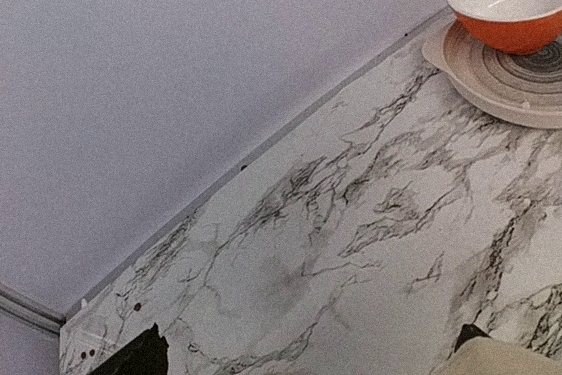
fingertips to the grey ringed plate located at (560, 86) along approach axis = 16.0 cm.
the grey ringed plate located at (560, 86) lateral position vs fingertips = Right by 19.7 cm.
